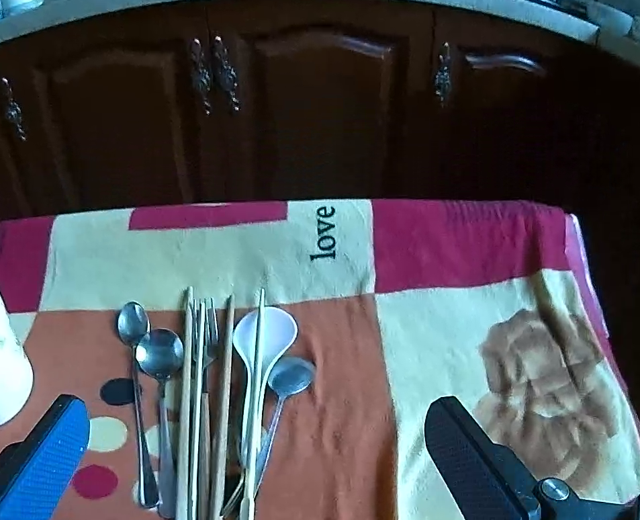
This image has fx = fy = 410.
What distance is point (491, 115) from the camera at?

~770 millimetres

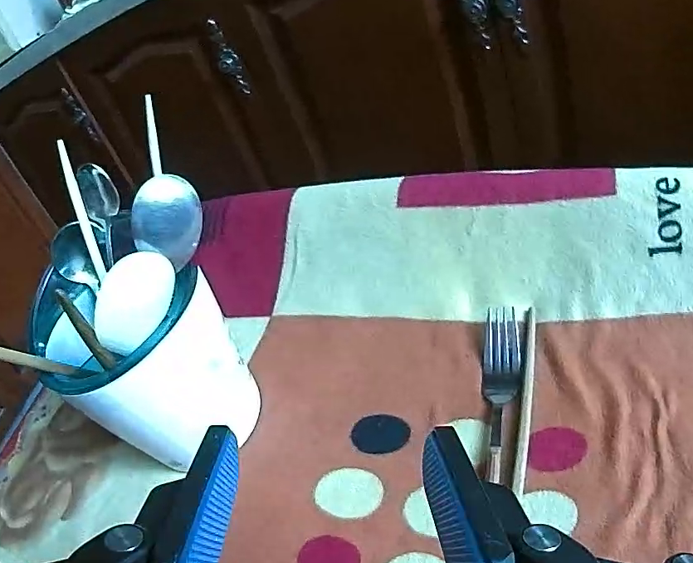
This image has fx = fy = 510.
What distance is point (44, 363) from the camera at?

~249 millimetres

